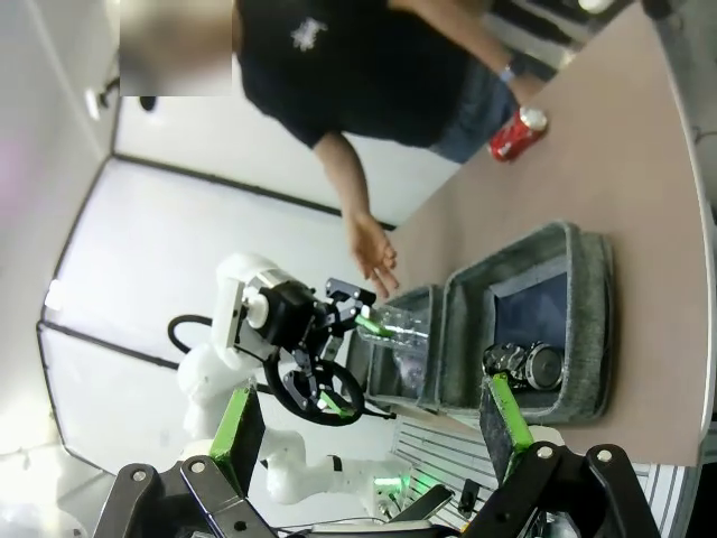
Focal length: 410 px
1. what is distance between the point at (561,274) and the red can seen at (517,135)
around 0.28 meters
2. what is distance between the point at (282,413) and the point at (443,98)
around 1.33 meters
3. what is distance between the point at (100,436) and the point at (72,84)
around 1.84 meters
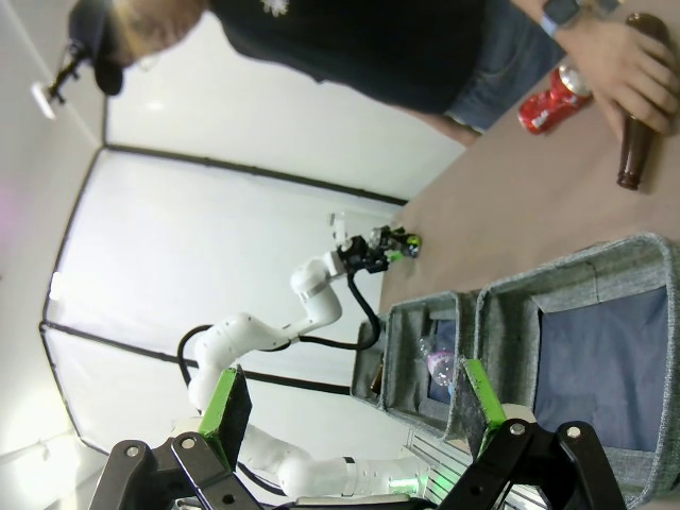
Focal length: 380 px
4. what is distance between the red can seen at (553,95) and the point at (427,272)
around 0.54 meters
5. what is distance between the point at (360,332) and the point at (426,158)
around 0.85 meters
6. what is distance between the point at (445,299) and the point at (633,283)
around 0.31 meters
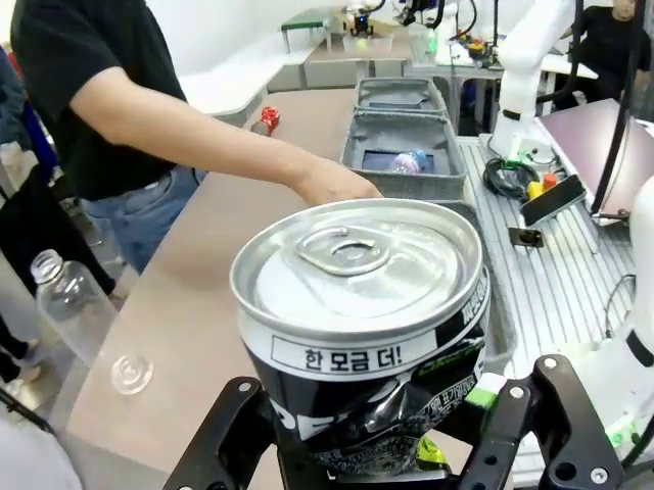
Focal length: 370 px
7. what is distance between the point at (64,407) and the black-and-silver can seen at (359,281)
around 1.89 meters
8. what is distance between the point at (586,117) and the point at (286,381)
around 1.38 meters
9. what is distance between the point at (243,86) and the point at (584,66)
around 2.01 meters
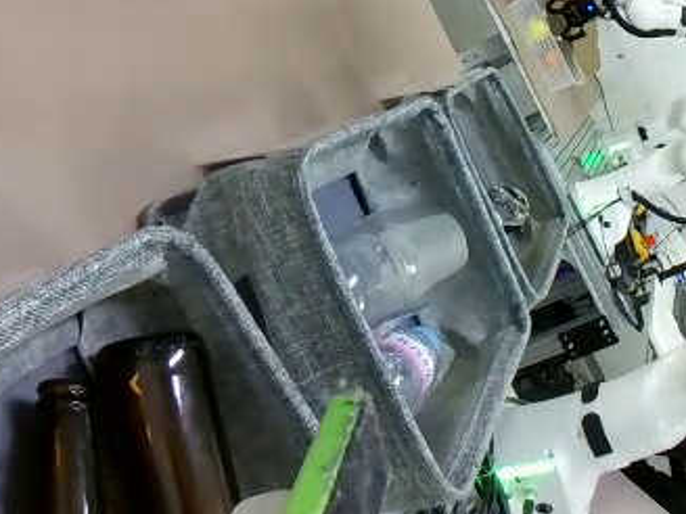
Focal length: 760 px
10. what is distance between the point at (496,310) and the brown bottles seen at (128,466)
around 0.41 meters
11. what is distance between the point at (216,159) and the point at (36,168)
around 0.16 meters
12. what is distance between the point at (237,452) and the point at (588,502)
around 0.73 meters
